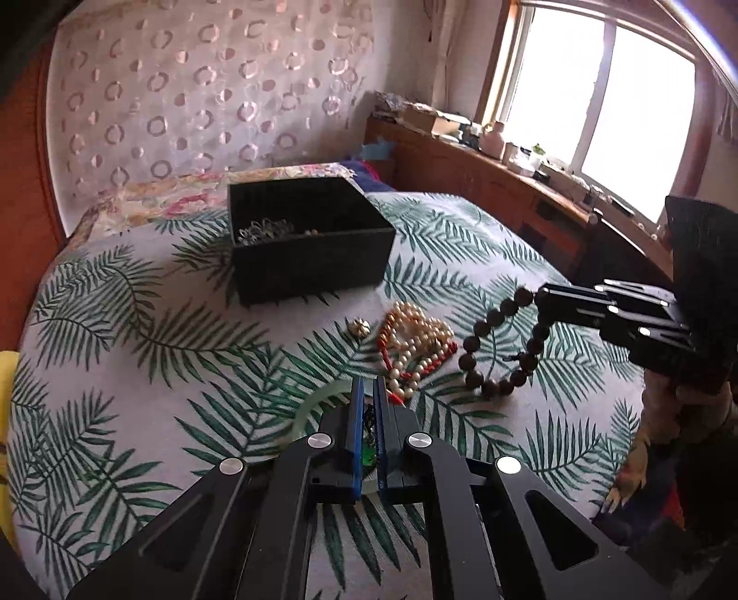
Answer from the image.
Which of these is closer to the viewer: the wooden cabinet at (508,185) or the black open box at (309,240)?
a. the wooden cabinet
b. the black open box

b

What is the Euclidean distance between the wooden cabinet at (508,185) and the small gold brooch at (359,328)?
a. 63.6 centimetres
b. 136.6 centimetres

b

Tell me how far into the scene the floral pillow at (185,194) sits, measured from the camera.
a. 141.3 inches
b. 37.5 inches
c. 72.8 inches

b

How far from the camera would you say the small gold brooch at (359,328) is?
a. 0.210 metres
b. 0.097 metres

a

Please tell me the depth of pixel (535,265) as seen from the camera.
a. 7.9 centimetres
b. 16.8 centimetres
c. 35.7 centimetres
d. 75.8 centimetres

c

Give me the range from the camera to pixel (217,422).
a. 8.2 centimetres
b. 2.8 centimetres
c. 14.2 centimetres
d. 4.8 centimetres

c

